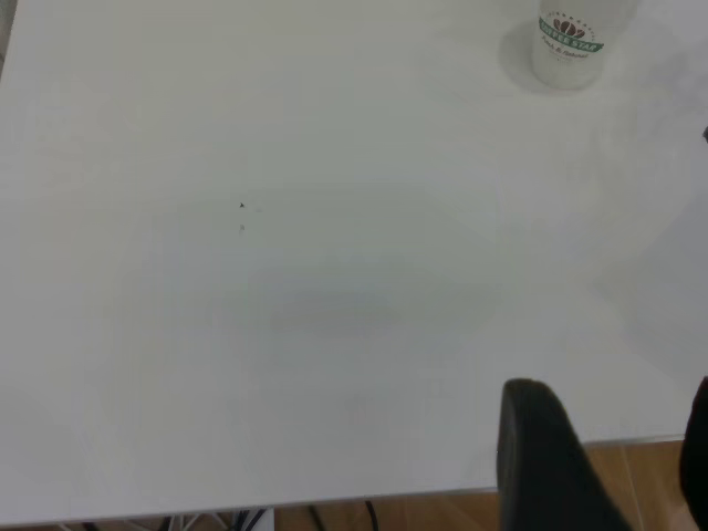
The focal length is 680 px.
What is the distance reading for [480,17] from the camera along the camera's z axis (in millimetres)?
631

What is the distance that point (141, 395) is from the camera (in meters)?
0.491

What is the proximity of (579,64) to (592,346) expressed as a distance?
23.4cm

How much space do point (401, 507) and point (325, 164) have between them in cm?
99.9

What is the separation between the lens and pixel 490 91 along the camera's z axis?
59.6 cm

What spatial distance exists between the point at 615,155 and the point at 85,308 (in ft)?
1.446

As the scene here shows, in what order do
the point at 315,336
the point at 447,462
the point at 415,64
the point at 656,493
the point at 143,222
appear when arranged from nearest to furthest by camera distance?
the point at 447,462
the point at 315,336
the point at 143,222
the point at 415,64
the point at 656,493

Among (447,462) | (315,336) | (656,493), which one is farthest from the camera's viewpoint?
(656,493)

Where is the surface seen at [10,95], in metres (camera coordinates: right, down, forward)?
(-0.311, -0.158, 0.607)

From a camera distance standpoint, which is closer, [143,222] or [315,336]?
[315,336]

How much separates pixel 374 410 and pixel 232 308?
0.134 m

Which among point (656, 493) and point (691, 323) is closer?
point (691, 323)

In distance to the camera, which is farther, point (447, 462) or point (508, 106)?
point (508, 106)

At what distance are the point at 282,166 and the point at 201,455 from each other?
0.792 feet

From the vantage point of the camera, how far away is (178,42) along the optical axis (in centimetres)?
62.7

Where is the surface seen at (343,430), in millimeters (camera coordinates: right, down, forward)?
(-13, 111, 477)

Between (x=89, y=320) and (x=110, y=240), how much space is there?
6.8 centimetres

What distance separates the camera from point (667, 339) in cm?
49.9

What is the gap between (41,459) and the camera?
1.554ft

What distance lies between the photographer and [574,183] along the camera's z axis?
0.556m

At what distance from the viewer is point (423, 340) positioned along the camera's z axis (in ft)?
1.650

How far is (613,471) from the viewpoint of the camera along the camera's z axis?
139.4 centimetres

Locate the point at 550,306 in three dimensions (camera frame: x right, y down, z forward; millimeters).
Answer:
(142, 25, 511)
